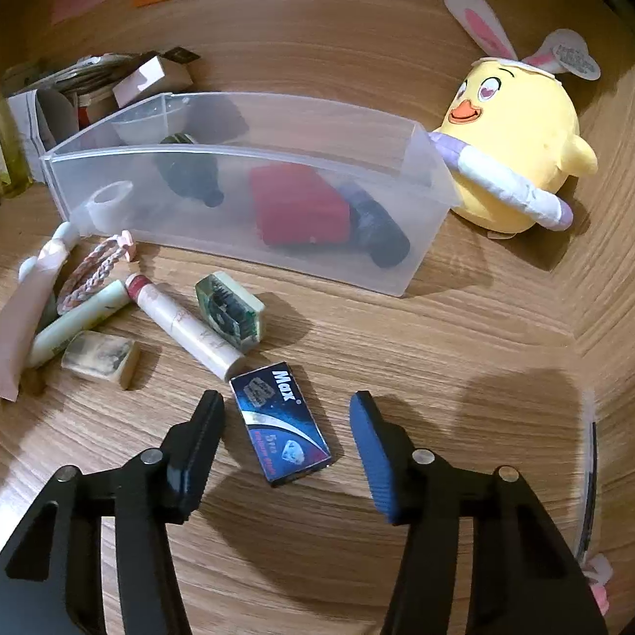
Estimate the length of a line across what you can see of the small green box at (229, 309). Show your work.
Physical size ≈ 4.0 cm
Edges: (197, 282), (262, 336)
Size in the image = sqrt((262 - 197)^2 + (336 - 282)^2) = 85 px
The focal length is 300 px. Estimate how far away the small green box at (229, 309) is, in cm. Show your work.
Distance = focal length * physical size / size in the image = 300 * 4.0 / 85 = 14.1 cm
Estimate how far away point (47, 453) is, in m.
0.10
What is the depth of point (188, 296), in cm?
16.5
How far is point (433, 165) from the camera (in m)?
0.15
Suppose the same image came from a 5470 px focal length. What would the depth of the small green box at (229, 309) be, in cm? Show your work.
Distance = focal length * physical size / size in the image = 5470 * 4.0 / 85 = 257.4 cm
